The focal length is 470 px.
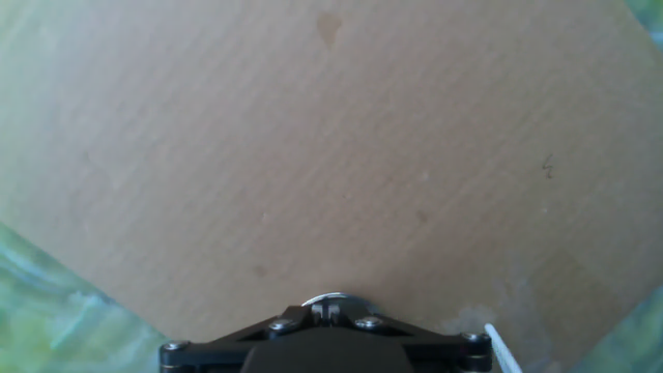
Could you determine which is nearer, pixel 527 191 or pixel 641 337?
pixel 527 191

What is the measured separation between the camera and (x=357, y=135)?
0.249 meters

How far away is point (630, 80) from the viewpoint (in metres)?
0.249

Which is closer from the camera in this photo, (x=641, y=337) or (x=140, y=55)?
(x=140, y=55)

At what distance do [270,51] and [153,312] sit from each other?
0.522ft

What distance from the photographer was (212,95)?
0.801 ft

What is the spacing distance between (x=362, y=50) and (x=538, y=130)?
4.06 inches

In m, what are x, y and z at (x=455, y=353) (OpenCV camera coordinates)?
(0.030, 0.043, 0.118)

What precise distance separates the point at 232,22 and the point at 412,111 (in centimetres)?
10.3

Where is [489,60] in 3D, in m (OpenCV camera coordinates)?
(0.081, -0.063, 0.245)

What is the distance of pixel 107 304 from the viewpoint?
0.872 ft

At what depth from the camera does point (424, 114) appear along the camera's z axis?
0.814 feet

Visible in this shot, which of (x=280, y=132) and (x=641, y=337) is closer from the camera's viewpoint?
(x=280, y=132)

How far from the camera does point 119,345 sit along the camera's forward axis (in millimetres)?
274

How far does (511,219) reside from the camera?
258 millimetres

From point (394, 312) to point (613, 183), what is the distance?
139 millimetres

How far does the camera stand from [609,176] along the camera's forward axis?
256 millimetres

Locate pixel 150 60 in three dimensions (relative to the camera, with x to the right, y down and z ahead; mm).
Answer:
(-94, -62, 241)

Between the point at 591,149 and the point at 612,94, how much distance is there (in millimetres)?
31

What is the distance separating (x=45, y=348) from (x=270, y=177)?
0.168 m

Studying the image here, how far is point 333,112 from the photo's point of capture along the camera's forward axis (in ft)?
0.810
